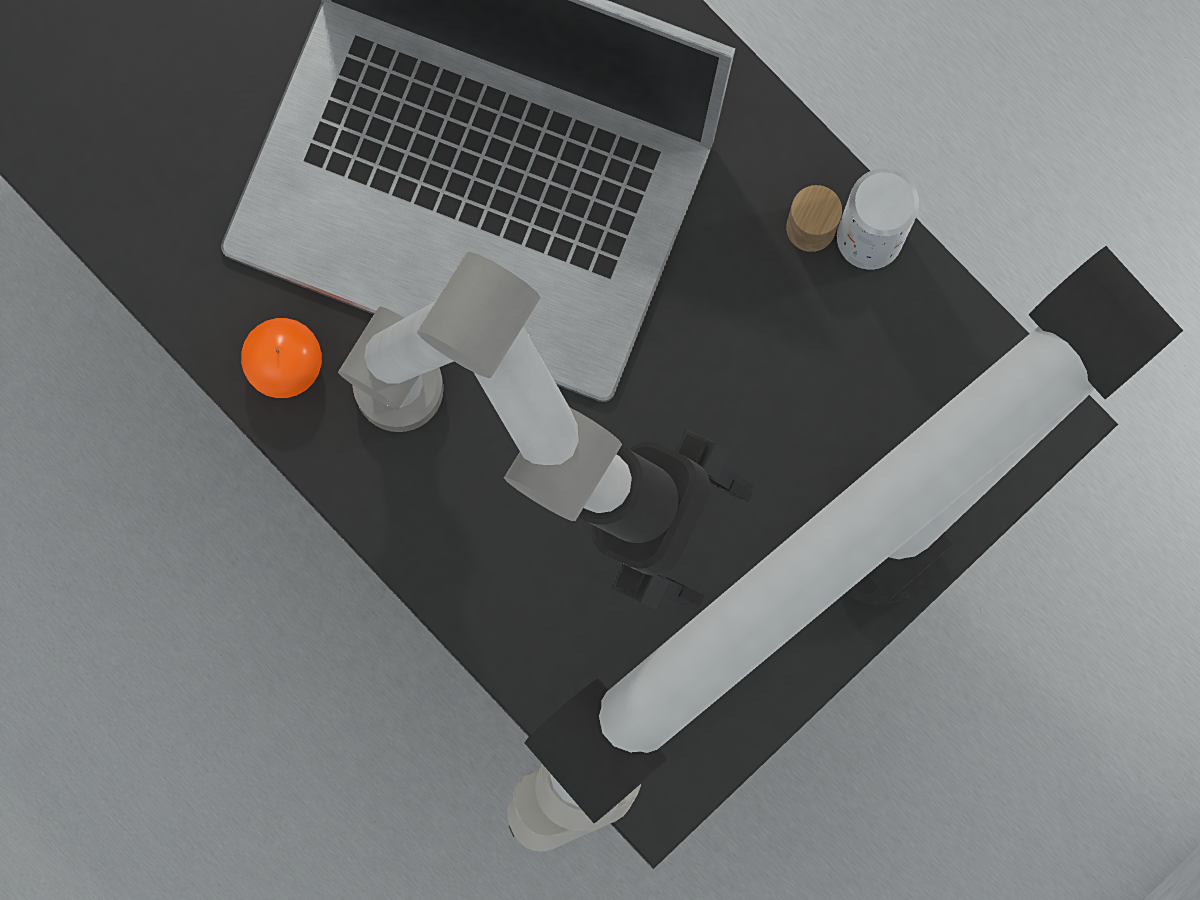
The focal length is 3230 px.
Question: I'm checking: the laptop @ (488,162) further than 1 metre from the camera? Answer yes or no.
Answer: Yes

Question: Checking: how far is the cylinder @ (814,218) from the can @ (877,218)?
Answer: 0.08 metres

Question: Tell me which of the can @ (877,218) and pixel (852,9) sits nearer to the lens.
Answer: The can @ (877,218)

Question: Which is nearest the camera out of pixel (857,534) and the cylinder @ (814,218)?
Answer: Pixel (857,534)

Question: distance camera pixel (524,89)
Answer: 2.58 metres

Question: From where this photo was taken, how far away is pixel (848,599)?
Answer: 2.54 metres

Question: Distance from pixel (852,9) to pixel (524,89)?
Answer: 0.75 metres

